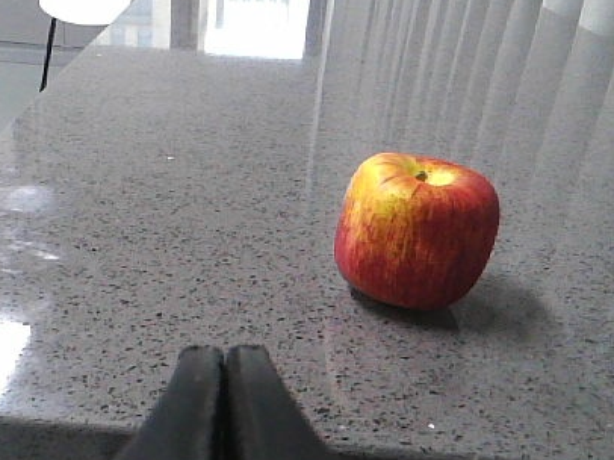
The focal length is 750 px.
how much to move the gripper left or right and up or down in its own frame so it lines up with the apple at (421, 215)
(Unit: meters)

Right: 0.085 meters, down: 0.043 meters

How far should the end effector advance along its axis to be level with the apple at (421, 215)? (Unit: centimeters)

19.4 centimeters

